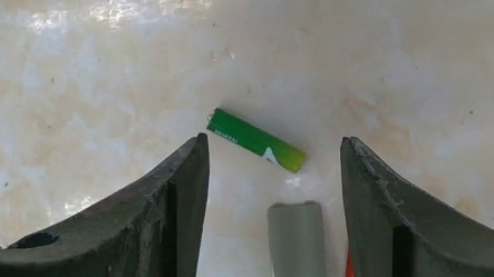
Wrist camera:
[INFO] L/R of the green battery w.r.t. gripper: left
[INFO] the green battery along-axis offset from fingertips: 3.7 cm
